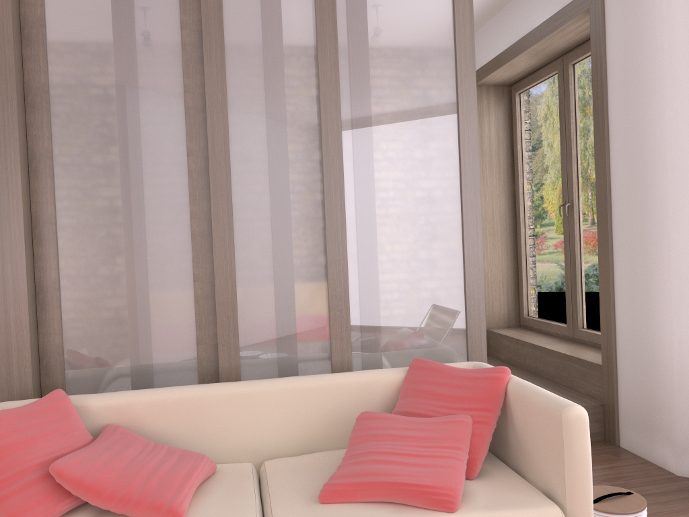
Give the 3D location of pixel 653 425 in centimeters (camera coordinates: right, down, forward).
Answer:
(177, 95, 342)

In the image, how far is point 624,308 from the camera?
361cm

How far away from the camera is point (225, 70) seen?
2.82 m

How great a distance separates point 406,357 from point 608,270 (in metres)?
1.58

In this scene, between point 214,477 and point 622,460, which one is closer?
point 214,477

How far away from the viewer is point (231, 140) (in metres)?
2.84

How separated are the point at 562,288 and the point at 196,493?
3620 mm

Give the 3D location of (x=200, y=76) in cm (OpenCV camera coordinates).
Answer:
(-69, -87, 284)

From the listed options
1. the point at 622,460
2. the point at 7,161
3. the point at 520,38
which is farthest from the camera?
the point at 520,38

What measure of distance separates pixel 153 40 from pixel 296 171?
2.97 feet

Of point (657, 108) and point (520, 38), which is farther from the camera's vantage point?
point (520, 38)

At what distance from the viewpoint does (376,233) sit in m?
2.93

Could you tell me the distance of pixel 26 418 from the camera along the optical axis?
2.19 m

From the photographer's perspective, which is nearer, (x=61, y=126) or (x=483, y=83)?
(x=61, y=126)

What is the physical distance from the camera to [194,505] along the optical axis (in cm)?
210

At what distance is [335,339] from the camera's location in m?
2.89

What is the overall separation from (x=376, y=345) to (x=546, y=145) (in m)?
2.96

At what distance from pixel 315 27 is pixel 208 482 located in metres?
2.11

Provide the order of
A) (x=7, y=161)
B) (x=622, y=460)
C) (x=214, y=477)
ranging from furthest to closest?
1. (x=622, y=460)
2. (x=7, y=161)
3. (x=214, y=477)

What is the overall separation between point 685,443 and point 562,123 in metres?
2.58

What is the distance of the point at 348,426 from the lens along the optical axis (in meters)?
2.65

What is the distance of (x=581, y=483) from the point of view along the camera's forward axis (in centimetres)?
199

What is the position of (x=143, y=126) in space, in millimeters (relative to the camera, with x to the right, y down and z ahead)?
(-946, -623, 2809)
